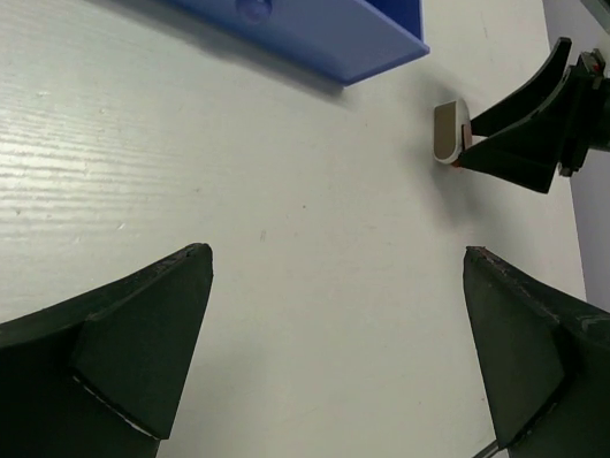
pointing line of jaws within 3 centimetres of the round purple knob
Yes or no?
No
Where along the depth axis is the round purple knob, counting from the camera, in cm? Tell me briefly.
The round purple knob sits about 23.3 centimetres away.
